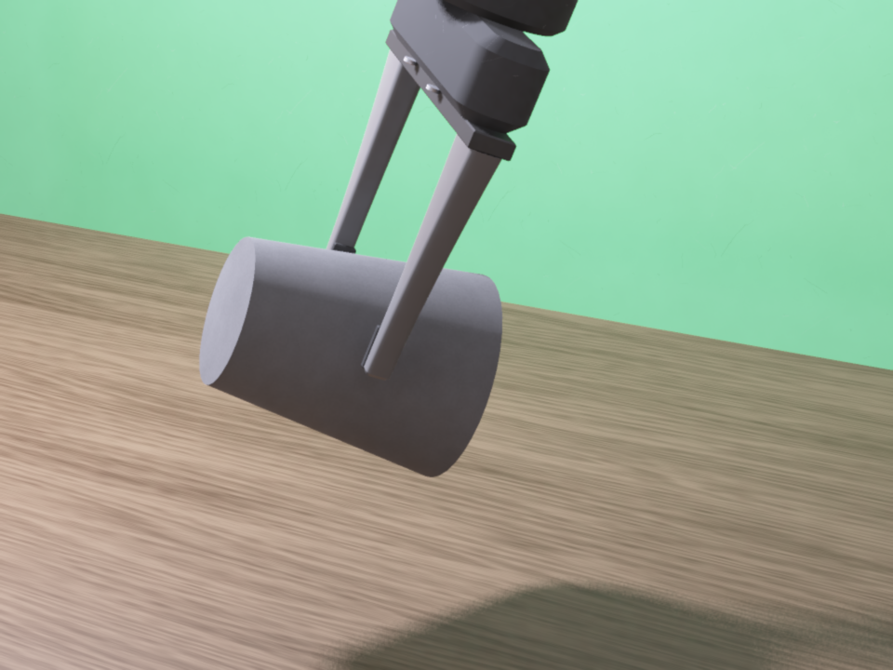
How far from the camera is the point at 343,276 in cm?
65.5

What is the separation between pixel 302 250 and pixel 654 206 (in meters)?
0.536

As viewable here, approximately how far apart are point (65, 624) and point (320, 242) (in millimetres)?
642

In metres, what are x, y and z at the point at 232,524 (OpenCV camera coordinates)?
(-0.087, 0.077, 0.785)

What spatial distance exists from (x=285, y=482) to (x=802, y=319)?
16.26 inches

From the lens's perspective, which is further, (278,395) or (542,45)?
(542,45)

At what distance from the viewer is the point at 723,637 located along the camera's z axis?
685mm

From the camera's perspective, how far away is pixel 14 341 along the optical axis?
102.9 centimetres

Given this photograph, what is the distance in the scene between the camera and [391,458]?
0.678m

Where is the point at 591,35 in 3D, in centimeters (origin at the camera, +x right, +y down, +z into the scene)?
(8.7, -17.9, 116.1)

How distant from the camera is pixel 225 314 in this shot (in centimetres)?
66.3

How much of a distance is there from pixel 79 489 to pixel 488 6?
317 mm

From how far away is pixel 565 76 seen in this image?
3.861ft

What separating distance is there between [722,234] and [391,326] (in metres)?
0.551

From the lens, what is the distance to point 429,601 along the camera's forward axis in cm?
71.4

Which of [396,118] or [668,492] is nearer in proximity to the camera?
[396,118]

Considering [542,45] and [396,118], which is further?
[542,45]

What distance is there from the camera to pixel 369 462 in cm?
85.5

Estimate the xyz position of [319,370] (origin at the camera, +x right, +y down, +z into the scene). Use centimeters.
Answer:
(-4.2, 1.2, 64.7)

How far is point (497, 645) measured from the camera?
67.9 centimetres

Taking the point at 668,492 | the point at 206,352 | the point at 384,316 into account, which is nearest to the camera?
the point at 384,316

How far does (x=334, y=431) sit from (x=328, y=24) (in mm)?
643

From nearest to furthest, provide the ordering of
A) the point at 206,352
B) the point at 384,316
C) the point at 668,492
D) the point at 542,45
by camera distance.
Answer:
the point at 384,316 → the point at 206,352 → the point at 668,492 → the point at 542,45
